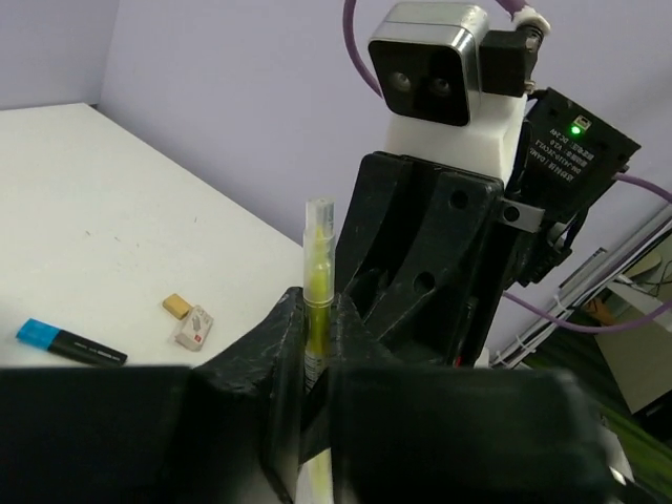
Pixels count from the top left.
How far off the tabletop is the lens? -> 42.6 centimetres
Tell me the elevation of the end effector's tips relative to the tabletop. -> 33.6 centimetres
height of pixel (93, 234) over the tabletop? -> 0.0 centimetres
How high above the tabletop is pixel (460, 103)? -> 41.1 centimetres
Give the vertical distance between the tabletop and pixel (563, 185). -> 40.1 centimetres
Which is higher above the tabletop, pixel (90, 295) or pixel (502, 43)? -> Pixel (502, 43)
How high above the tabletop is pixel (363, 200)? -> 36.1 centimetres
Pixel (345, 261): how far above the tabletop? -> 34.1 centimetres
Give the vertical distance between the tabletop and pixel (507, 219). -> 38.7 centimetres
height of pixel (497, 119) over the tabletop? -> 41.3 centimetres
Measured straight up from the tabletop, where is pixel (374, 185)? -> 36.9 centimetres
